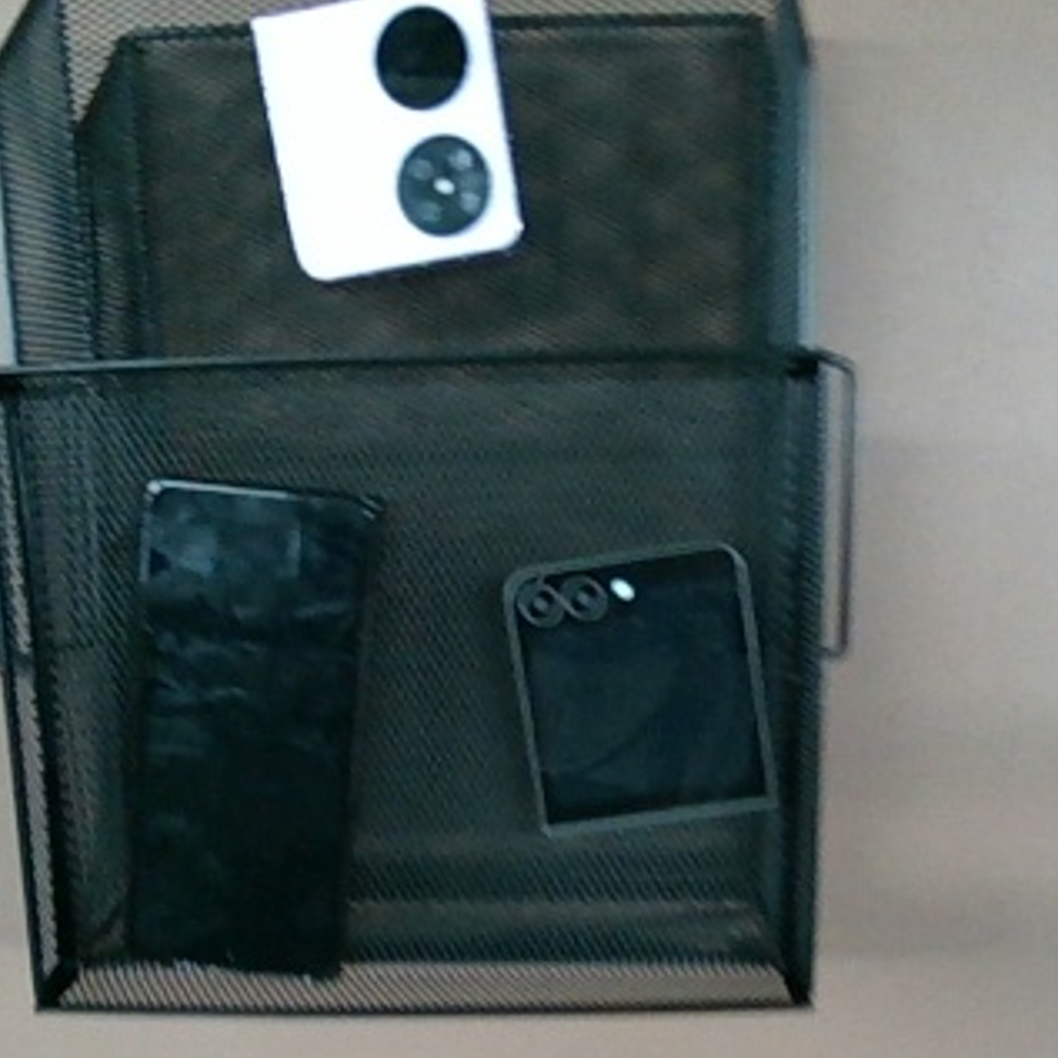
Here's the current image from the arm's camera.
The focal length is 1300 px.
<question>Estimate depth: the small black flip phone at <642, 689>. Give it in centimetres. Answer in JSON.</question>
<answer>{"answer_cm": 38.9}</answer>
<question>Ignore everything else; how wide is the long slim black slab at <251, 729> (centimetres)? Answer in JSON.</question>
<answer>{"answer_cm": 6.9}</answer>
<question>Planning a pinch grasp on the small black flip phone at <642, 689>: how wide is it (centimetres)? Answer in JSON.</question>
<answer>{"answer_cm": 7.1}</answer>
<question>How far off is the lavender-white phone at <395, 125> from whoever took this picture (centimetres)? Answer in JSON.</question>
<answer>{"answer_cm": 41.9}</answer>
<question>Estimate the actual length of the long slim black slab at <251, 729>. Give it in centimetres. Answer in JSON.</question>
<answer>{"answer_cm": 15.1}</answer>
